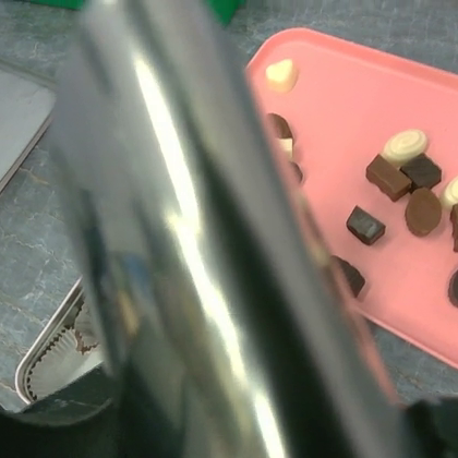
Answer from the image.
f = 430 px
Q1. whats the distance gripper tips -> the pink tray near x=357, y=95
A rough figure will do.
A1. Roughly 31cm.

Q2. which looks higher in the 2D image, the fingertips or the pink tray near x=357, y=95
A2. The pink tray near x=357, y=95.

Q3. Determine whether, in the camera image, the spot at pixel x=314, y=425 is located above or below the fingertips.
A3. Below.

